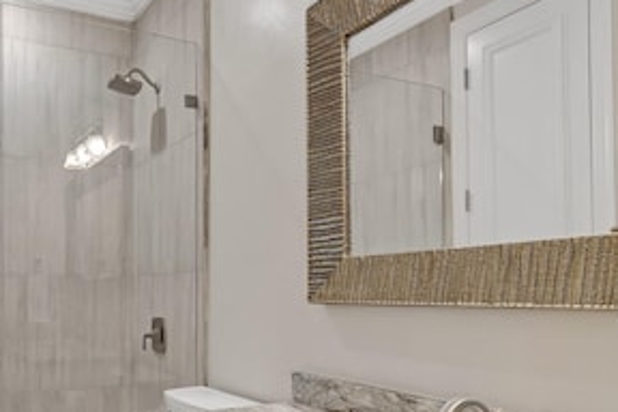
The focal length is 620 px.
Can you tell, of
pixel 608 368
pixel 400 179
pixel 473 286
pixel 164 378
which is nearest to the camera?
pixel 608 368

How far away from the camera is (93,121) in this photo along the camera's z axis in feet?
9.15

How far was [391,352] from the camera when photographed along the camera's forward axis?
1.57 meters

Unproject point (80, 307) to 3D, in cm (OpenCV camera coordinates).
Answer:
(-104, 46, 266)

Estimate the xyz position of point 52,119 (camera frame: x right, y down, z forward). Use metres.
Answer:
(-1.16, -0.39, 2.72)

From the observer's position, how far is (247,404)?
1.97m

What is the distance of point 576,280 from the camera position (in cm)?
119

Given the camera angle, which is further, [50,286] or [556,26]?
[50,286]

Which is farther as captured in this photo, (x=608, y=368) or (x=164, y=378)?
(x=164, y=378)

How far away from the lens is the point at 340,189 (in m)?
1.78

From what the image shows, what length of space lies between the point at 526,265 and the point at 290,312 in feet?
2.73

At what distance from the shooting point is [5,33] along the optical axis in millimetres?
2720

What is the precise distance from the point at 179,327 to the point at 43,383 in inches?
27.9

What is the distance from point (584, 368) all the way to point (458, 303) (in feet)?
0.93

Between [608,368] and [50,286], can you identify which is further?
[50,286]

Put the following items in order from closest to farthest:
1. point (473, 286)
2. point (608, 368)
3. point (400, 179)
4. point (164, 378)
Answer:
1. point (608, 368)
2. point (473, 286)
3. point (400, 179)
4. point (164, 378)

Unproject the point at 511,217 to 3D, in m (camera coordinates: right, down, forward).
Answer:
(0.38, 0.03, 1.33)

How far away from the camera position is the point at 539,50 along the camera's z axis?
4.37 feet

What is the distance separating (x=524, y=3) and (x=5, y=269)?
7.24 ft

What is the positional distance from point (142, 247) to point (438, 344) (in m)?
1.66

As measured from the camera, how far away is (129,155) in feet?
9.26

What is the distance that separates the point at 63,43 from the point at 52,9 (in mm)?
178

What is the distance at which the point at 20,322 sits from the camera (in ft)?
8.43
